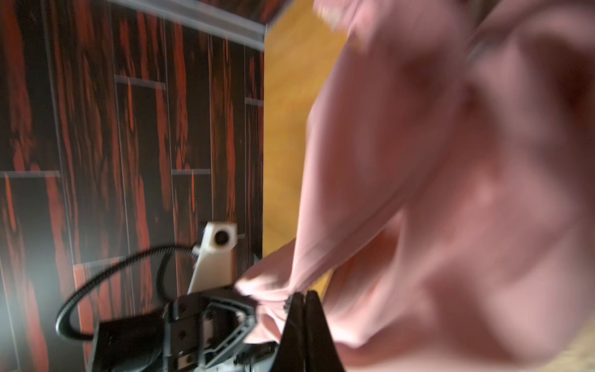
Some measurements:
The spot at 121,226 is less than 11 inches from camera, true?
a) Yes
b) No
b) No
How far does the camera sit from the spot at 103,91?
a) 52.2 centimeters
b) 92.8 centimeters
a) 52.2 centimeters
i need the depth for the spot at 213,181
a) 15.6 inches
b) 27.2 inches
b) 27.2 inches
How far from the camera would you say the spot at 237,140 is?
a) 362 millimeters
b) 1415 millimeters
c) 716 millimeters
c) 716 millimeters
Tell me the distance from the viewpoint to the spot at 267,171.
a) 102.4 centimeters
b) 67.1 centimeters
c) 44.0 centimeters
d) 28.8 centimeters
b) 67.1 centimeters
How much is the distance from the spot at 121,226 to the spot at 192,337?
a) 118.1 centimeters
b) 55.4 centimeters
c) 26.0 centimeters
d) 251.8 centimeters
b) 55.4 centimeters
